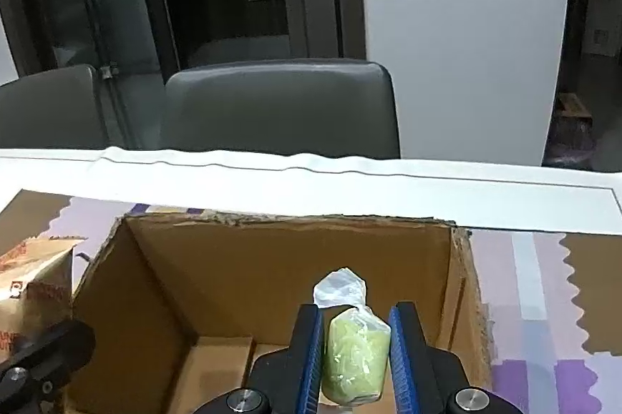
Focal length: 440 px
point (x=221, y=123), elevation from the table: 33 mm.
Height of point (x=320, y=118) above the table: 37 mm.
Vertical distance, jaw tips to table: 222 mm.
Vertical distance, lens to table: 330 mm.
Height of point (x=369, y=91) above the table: 73 mm.
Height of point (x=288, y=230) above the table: 147 mm.
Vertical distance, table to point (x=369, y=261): 121 mm.
